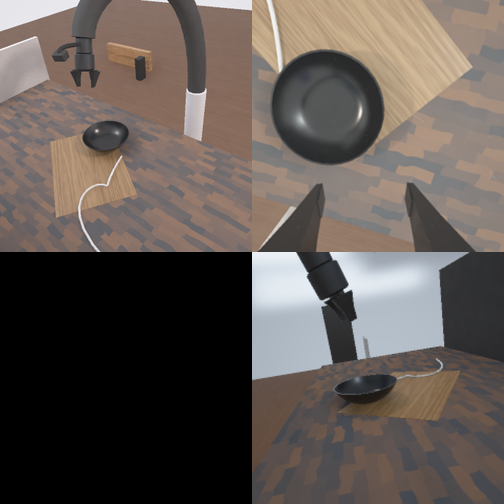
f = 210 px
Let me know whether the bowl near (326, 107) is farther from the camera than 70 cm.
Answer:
no
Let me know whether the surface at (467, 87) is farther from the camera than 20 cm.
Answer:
yes
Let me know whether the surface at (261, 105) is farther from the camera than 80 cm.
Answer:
no
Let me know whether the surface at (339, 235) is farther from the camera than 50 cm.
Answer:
yes
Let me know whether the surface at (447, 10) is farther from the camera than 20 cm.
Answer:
yes
